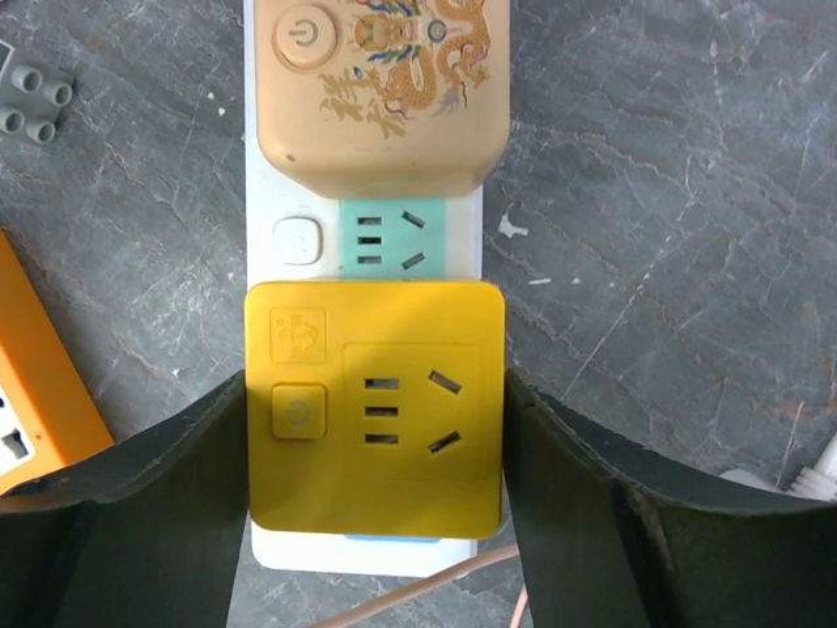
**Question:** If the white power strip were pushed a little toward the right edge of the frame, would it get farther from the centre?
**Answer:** no

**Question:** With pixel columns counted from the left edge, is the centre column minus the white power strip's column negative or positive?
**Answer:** positive

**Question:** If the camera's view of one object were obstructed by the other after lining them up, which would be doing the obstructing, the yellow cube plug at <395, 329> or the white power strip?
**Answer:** the yellow cube plug

